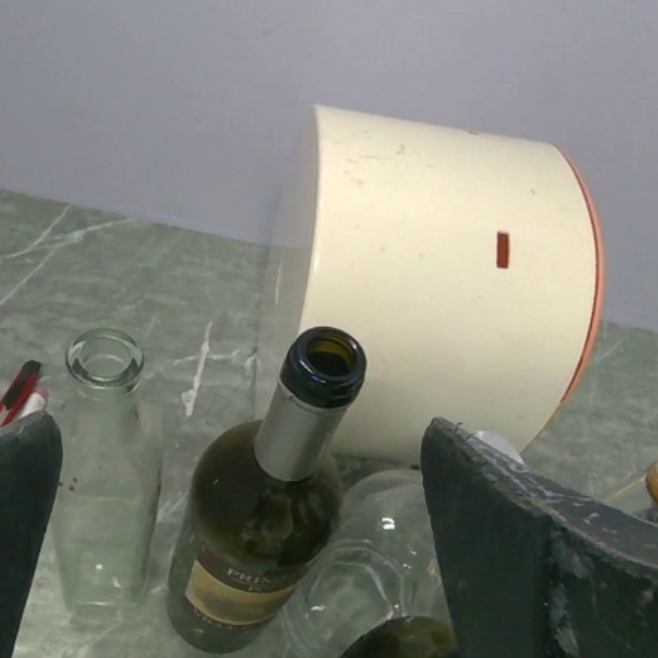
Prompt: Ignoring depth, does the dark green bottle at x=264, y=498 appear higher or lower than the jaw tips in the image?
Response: lower

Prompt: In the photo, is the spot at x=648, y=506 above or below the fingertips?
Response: below

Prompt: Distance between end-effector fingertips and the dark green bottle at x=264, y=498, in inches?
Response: 5.6

